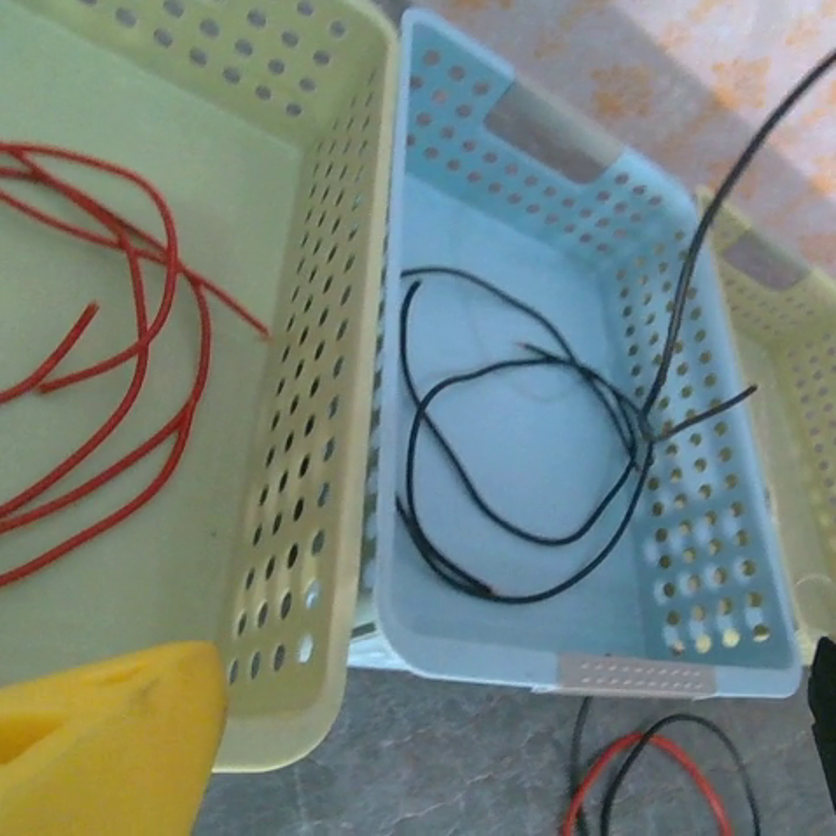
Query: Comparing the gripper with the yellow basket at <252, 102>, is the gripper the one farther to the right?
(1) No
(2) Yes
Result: 2
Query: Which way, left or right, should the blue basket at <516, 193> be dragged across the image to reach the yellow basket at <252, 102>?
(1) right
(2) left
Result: 2
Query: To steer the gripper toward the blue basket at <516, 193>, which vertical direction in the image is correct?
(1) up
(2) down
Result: 1
